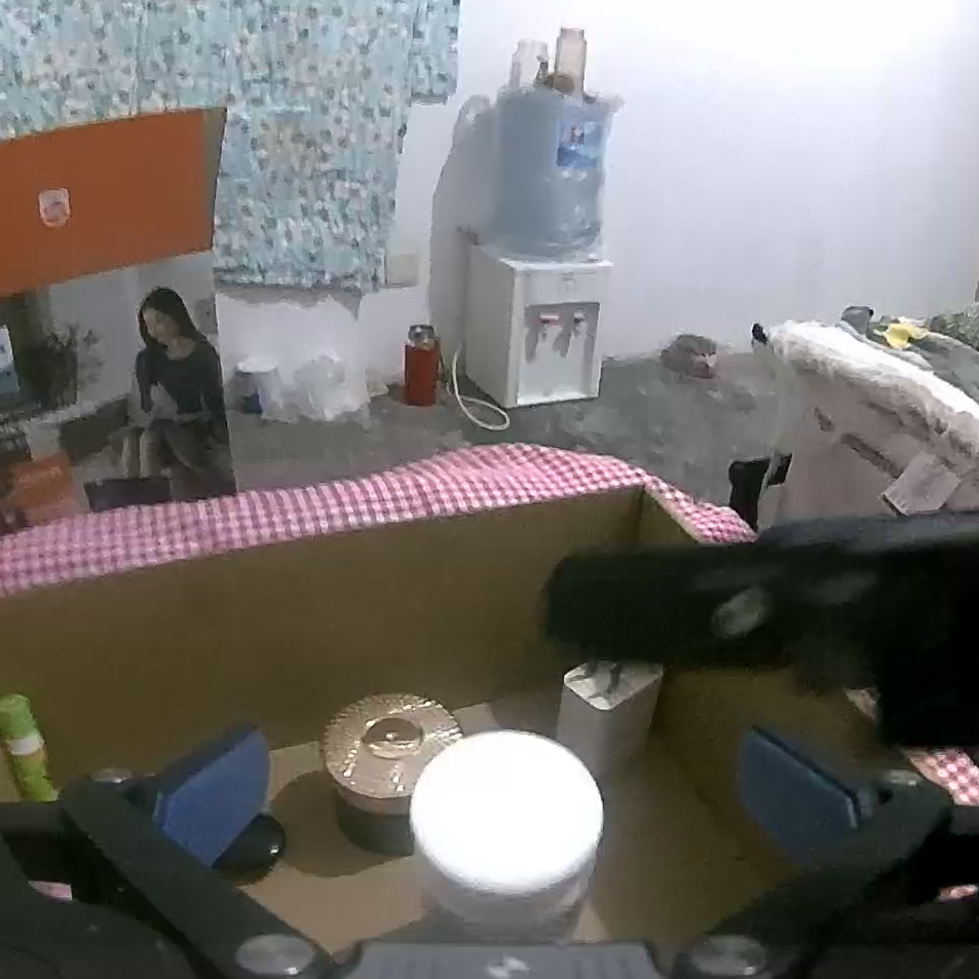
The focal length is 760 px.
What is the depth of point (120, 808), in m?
0.09
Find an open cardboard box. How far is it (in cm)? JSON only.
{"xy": [291, 612], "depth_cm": 31.1}
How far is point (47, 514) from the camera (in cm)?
103.9
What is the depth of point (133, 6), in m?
1.17
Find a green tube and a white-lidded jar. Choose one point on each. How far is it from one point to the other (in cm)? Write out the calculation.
Green tube: at (24, 744), depth ≈ 26.7 cm
White-lidded jar: at (507, 819), depth ≈ 19.6 cm
Gap across the image ≈ 20.3 cm
Depth gap = 26.7 - 19.6 = 7.1 cm
Straight-line distance = √(gap across the image² + depth gap²) = √(20.3² + 7.1²) = 21.5 cm
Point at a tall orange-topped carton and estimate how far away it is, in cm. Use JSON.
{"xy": [66, 314], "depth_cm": 91.1}
